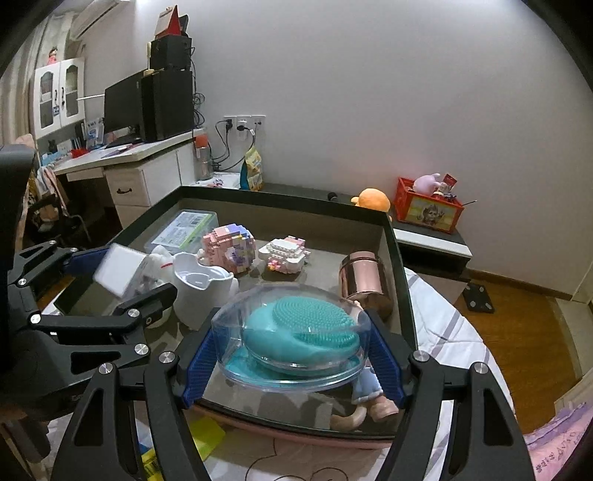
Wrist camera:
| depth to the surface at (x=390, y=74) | 75.8 centimeters |
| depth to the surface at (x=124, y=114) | 95.5 centimeters |
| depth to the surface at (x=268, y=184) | 123.4 centimeters |
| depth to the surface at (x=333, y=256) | 26.6 centimeters |
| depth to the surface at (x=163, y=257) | 17.7 centimeters |
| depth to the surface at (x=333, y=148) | 106.6 centimeters |
